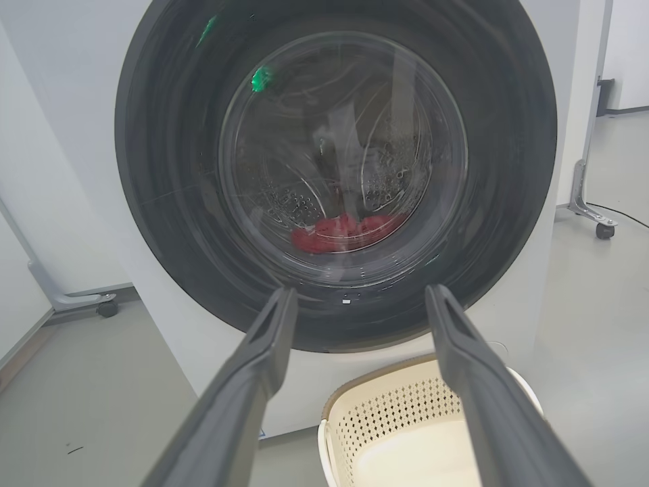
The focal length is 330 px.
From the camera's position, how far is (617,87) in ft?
8.575

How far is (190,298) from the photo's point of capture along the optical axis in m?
0.440

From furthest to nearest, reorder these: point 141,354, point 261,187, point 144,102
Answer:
point 141,354 → point 261,187 → point 144,102

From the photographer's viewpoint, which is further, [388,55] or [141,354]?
[141,354]

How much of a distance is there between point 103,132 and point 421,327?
421mm

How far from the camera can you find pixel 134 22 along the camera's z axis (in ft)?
1.000

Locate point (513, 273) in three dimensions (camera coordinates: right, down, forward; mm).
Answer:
(274, 44, 466)

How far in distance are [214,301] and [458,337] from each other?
37.9cm

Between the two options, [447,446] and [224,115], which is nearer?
[224,115]

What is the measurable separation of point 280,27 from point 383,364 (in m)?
0.463

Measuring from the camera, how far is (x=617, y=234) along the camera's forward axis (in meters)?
0.978

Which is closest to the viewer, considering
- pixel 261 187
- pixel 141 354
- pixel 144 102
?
pixel 144 102

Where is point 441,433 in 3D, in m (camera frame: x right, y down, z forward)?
(0.189, 0.308, 0.533)

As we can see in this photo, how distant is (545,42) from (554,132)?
0.107 metres

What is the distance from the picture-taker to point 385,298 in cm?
43.0

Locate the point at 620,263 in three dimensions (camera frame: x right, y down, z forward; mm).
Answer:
(819, 57, 848)

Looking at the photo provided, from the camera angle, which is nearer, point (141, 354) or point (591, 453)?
point (591, 453)

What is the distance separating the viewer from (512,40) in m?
0.280

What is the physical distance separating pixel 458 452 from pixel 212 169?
21.13 inches

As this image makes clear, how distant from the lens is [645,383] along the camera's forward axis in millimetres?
535

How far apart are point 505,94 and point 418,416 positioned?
1.603 ft

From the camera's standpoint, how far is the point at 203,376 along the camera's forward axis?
1.633 ft

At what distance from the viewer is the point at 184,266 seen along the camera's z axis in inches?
15.30
